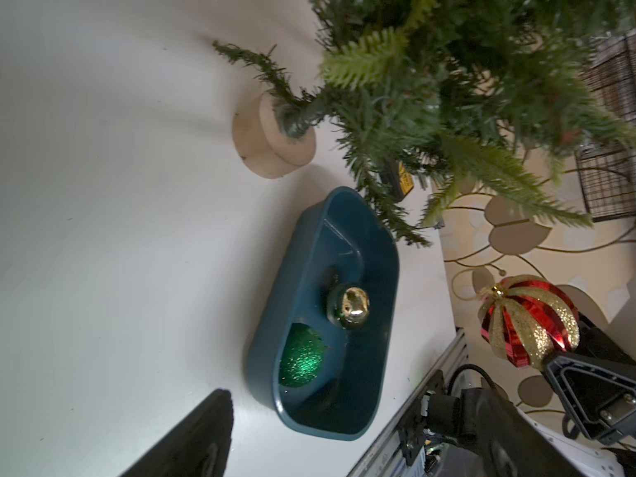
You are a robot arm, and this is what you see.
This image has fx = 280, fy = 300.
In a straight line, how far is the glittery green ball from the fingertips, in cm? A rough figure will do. 18cm
